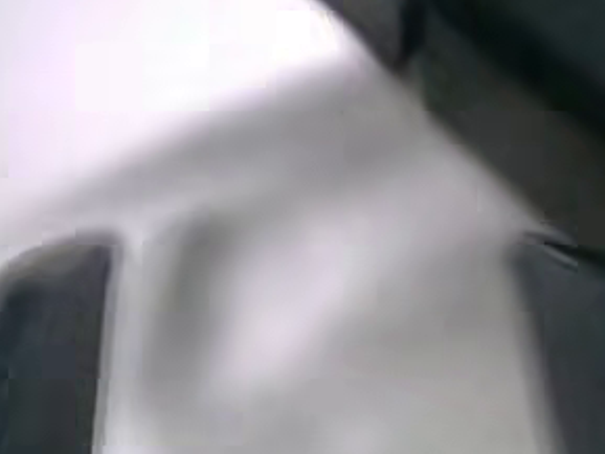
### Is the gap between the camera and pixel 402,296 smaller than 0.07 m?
no

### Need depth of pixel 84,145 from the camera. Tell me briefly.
0.136 m.

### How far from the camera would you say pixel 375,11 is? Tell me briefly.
About 0.126 m.

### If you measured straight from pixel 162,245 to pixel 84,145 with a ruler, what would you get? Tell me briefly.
About 0.024 m apart.

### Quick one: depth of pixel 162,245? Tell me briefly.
That's 0.128 m.

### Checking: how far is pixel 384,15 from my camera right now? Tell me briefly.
Estimated at 0.124 m.

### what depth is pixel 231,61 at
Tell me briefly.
Maybe 0.140 m.

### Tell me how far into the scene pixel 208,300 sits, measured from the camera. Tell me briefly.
Looks like 0.124 m.

